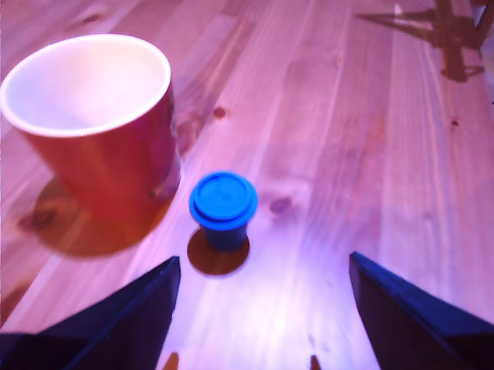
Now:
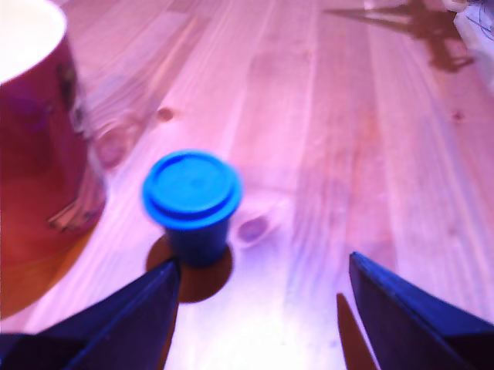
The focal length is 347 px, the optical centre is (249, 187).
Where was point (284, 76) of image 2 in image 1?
[314, 81]
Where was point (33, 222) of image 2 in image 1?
[142, 192]
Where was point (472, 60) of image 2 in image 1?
[482, 69]
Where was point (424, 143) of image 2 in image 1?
[420, 146]
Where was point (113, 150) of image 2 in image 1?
[183, 140]
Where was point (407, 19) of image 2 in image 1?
[431, 25]
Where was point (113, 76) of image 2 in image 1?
[178, 78]
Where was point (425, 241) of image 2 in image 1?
[404, 222]
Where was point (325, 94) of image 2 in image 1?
[346, 99]
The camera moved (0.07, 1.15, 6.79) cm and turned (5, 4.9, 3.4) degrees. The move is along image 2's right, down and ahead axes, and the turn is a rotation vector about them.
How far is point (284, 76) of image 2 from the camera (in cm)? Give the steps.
Same point in image 1: (314, 81)
Lens distortion: small
Corrected for the turn = (314, 81) rotated by (-5, -4.9, -3.4) degrees = (277, 112)
Parallax in y = 112 − 76 = 36 px
Pixels from centre = 112 − 187 = -75 px
Depth = (focal length × move down − pixels from centre × move ahead) / parallax = (347 × 1.15 − (-75) × 6.79) / 36 = (399.05 − (-509.25)) / 36 = 908.3 / 36 = 25.2 cm
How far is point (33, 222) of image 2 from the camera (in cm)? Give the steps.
Same point in image 1: (142, 192)
Lens distortion: small
Corrected for the turn = (142, 192) rotated by (-5, -4.9, -3.4) degrees = (109, 231)
Parallax in x = 109 − 33 = 76 px
Pixels from centre = 109 − 249 = -140 px
Depth = (focal length × move right − pixels from centre × move ahead) / parallax = (347 × 0.07 − (-140) × 6.79) / 76 = (24.29 − (-950.6)) / 76 = 974.89 / 76 = 12.8 cm
